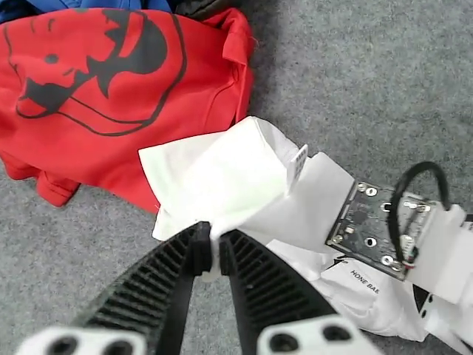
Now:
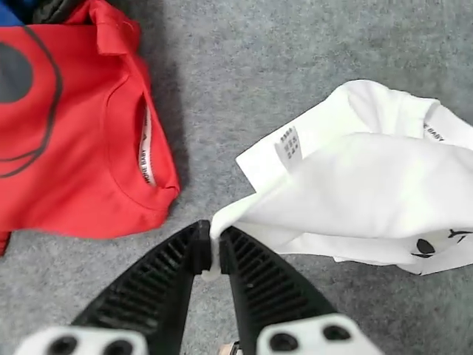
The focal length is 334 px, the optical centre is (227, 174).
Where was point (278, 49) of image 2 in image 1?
[373, 99]
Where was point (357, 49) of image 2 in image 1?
[447, 120]
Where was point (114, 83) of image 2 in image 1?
[222, 85]
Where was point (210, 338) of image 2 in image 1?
[229, 344]
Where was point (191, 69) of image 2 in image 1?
[289, 92]
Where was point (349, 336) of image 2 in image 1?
on the gripper
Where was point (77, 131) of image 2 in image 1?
[182, 116]
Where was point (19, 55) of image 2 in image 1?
[160, 37]
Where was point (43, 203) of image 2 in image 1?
[124, 168]
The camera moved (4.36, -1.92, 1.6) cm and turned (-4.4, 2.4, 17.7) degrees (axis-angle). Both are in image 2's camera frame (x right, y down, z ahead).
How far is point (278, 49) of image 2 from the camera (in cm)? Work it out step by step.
Same point in image 1: (373, 99)
Lens distortion: small
Without the rotation = (373, 99) rotated by (4.4, -2.4, -17.7) degrees = (327, 34)
Shift in x = 327 − 278 = 49 px
Pixels from centre = 327 − 227 = 100 px
Depth = (focal length × move right − pixels from centre × move ahead) / shift = (334 × 4.36 − 100 × 1.6) / 49 = (1456.24 − 160) / 49 = 1296.24 / 49 = 26.5 cm
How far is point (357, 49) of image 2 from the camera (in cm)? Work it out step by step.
Same point in image 1: (447, 120)
Lens distortion: small
Without the rotation = (447, 120) rotated by (4.4, -2.4, -17.7) degrees = (402, 33)
Shift in x = 402 − 357 = 45 px
Pixels from centre = 402 − 227 = 175 px
Depth = (focal length × move right − pixels from centre × move ahead) / shift = (334 × 4.36 − 175 × 1.6) / 45 = (1456.24 − 280) / 45 = 1176.24 / 45 = 26.1 cm
